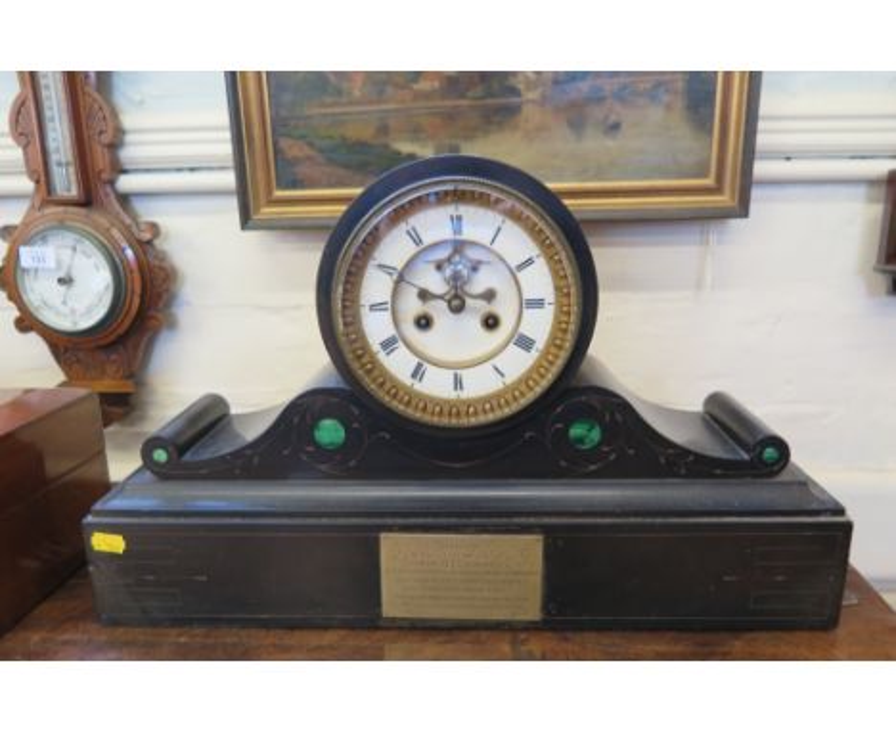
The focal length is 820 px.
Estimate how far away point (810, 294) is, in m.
0.74
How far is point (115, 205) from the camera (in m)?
0.72
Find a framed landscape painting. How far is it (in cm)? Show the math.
Pixel: (496, 121)
Edge pixels: (236, 137), (753, 137)
Apparent span = 753 - 236 = 517 px
Real span ≈ 43.6 cm
Distance from the camera = focal length × real span / apparent span = 820 × 43.6 / 517 = 69.2 cm
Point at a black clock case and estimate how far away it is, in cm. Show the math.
Pixel: (584, 518)
Edge pixels: (85, 524), (849, 524)
Apparent span = 849 - 85 = 764 px
Real span ≈ 51.6 cm
Distance from the camera = focal length × real span / apparent span = 820 × 51.6 / 764 = 55.4 cm
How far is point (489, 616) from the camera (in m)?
0.56
